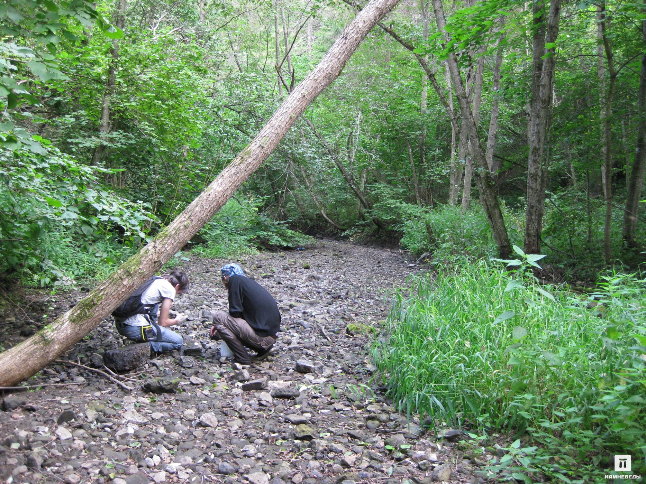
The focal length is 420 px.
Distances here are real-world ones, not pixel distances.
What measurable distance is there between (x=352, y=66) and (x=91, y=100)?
42.1 ft

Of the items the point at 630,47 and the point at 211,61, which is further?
the point at 211,61

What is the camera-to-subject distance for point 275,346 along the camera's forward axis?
530 centimetres

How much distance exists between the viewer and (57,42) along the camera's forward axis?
2914 mm

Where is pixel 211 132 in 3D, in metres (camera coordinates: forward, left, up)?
(11.49, 3.02, 2.97)

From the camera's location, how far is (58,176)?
150 inches

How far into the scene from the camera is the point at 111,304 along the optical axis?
363 cm

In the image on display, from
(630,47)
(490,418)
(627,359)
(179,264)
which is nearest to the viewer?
(627,359)

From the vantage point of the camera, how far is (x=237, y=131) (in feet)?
39.7

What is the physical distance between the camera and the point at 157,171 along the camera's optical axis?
974 centimetres

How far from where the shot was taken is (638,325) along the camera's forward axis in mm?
3113

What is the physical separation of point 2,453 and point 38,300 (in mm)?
3596

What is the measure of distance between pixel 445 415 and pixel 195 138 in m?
8.16

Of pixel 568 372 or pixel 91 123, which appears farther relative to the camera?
pixel 91 123

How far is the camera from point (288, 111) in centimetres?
471

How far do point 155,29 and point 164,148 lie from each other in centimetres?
333

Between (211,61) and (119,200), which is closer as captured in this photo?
(119,200)

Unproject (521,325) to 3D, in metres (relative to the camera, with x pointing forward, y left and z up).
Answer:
(3.71, -1.73, -0.73)

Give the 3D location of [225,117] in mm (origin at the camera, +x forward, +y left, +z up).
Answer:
(12000, 2747, 3515)

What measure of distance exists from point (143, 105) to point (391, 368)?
6.98 m

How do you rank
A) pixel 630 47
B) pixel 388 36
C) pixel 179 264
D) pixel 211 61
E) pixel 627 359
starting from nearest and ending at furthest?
pixel 627 359
pixel 630 47
pixel 179 264
pixel 211 61
pixel 388 36

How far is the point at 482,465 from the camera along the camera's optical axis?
112 inches

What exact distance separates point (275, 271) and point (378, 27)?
7.02 meters
